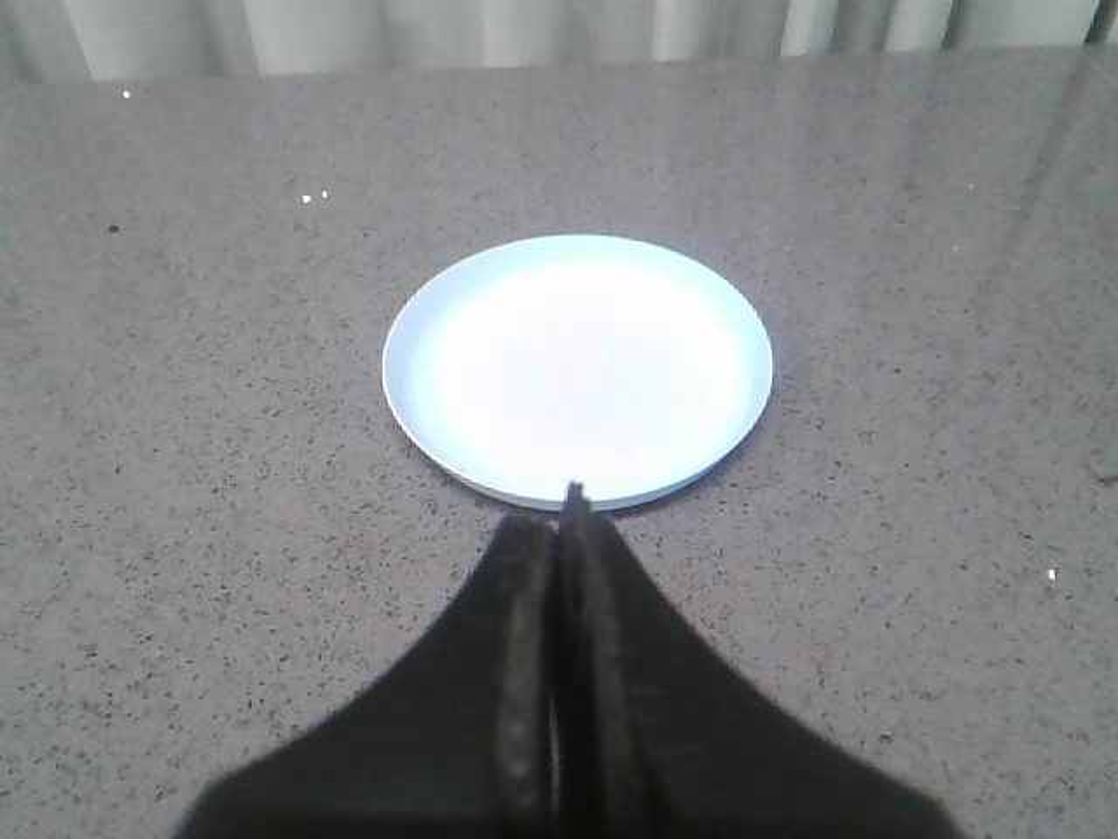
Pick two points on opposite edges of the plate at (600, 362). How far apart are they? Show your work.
Real span ≈ 18.1 cm
Opposite edges: (383, 372), (771, 372)
Apparent span = 771 - 383 = 388 px
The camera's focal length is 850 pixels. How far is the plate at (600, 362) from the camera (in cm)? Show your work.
Distance = focal length · real span / apparent span = 850 · 18.1 / 388 = 39.7 cm
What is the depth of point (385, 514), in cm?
36.5
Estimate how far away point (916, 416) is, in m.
0.396
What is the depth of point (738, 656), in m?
0.314
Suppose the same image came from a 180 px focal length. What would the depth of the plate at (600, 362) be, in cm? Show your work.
Distance = focal length · real span / apparent span = 180 · 18.1 / 388 = 8.4 cm
